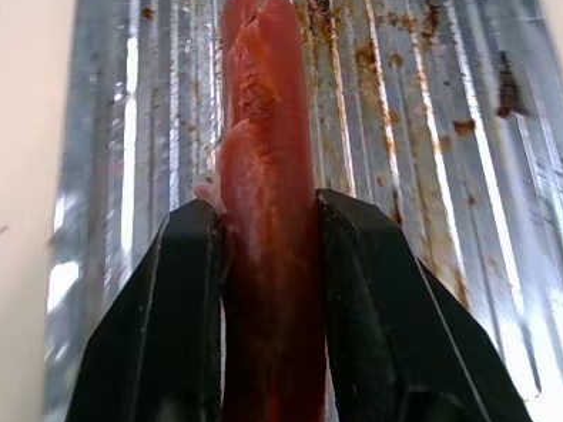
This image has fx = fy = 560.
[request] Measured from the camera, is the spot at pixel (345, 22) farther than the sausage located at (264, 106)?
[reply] Yep.
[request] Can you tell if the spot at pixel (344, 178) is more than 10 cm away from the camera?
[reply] Yep.
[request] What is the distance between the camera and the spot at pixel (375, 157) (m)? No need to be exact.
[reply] 0.17
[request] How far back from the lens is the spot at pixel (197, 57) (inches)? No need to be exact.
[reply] 7
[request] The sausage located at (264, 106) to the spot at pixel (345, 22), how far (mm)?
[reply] 98
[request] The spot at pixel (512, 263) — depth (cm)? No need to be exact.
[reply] 16
